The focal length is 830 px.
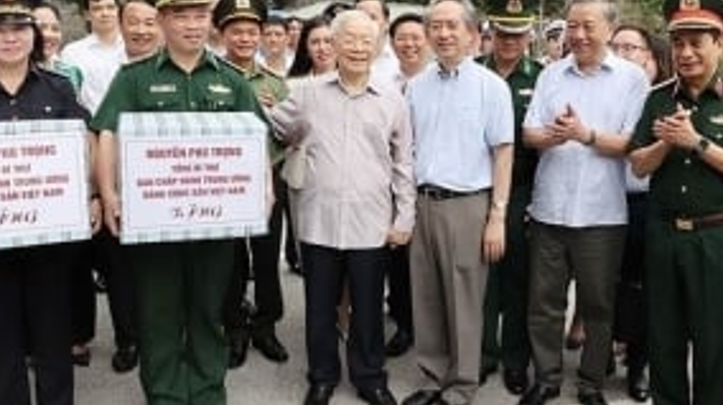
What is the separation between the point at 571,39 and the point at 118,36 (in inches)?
144

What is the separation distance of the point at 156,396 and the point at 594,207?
2.17 m

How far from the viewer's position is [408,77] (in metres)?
4.43

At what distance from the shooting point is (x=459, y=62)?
12.9ft

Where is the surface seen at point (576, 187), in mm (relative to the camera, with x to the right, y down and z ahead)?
(1016, -72, 3808)

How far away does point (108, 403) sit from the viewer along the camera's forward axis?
4.31 m

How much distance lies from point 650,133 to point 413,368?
199cm

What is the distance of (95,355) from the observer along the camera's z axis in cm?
503

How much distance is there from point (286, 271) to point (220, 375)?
2.91m

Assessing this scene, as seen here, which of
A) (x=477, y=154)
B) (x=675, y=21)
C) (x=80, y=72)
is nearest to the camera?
(x=675, y=21)

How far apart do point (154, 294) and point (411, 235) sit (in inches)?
47.3

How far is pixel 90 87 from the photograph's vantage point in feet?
18.6

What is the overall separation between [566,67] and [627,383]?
5.66 ft

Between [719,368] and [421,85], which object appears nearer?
[719,368]

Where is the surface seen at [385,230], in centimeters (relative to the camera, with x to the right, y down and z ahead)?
(12, 13, 395)

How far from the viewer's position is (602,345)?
3.98 m

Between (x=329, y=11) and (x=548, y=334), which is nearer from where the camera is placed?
(x=548, y=334)

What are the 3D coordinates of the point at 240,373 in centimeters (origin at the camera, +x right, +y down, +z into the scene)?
(-65, 94, 470)

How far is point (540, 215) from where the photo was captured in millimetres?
3966

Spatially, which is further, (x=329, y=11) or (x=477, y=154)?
(x=329, y=11)

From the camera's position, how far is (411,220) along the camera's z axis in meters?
3.96

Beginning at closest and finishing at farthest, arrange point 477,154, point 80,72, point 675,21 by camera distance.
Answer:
point 675,21 → point 477,154 → point 80,72

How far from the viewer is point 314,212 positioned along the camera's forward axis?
397cm
